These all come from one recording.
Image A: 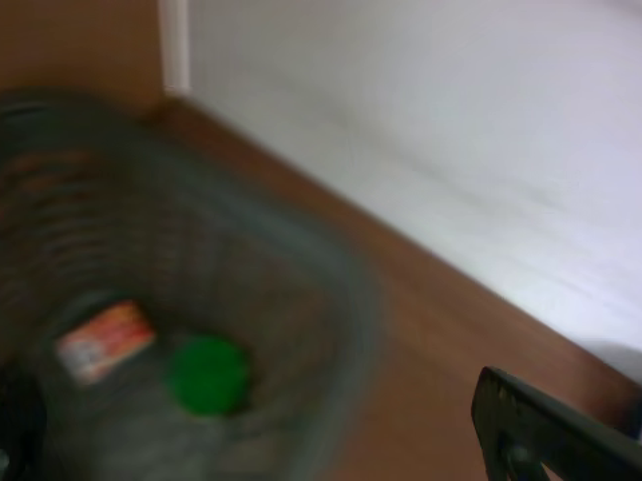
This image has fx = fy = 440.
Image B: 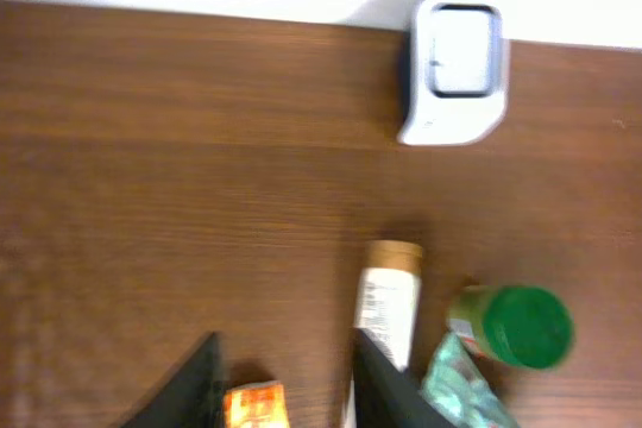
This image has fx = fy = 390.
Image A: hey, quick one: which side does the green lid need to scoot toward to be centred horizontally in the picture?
right
